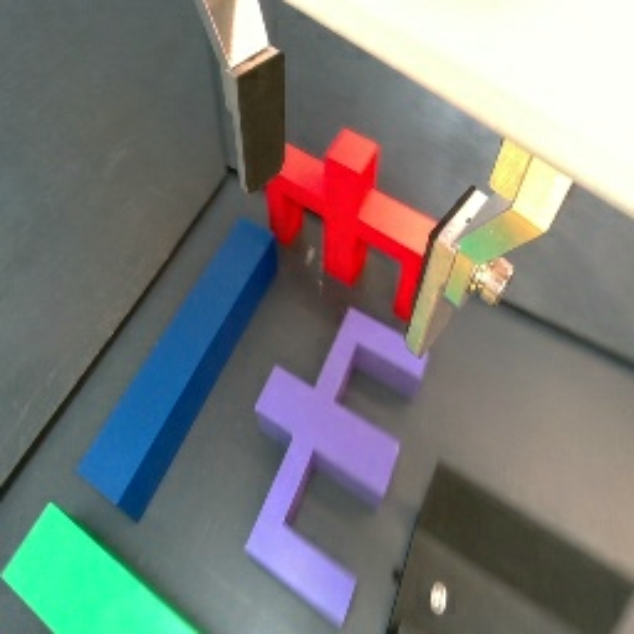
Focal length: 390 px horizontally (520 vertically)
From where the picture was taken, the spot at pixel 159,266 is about 369mm away.
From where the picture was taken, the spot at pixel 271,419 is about 275mm away.
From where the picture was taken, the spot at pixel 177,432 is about 288mm away.
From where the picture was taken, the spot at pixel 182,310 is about 308mm away.
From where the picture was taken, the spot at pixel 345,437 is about 269mm away.
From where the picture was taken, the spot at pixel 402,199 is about 376mm away.
